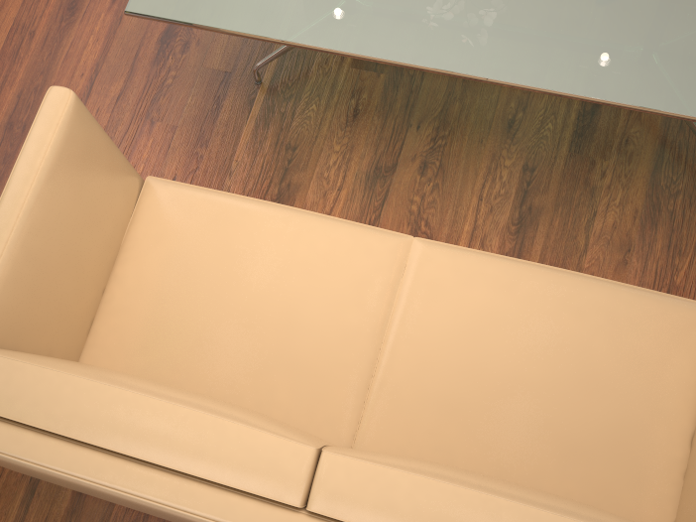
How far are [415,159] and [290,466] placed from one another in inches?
55.8

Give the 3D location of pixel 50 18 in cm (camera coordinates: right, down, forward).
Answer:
(-107, -87, 318)

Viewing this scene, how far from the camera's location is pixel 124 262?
2.32m

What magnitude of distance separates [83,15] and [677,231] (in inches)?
84.0

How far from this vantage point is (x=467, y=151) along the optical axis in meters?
2.82

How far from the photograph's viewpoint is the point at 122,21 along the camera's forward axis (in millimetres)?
3145

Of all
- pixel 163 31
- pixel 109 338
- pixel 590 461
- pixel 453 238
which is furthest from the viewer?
pixel 163 31

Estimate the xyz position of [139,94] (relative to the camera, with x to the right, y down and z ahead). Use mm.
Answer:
(-713, -564, 3018)

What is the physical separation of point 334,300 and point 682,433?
88cm

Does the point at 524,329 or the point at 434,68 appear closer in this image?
the point at 524,329

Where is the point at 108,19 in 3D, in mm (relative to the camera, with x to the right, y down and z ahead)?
(-850, -852, 3153)

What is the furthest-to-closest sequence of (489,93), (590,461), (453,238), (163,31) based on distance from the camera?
(163,31) → (489,93) → (453,238) → (590,461)

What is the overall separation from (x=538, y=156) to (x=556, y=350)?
876 millimetres

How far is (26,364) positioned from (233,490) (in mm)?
510

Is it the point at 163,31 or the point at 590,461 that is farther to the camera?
the point at 163,31

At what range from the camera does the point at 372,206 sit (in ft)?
9.10

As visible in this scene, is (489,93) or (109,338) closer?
(109,338)

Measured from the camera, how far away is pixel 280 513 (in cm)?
165

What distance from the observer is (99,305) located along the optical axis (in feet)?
7.54

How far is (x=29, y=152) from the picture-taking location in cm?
202

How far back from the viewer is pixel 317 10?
2388 millimetres

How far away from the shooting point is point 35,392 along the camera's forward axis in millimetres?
1751

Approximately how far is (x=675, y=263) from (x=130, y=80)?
186 centimetres
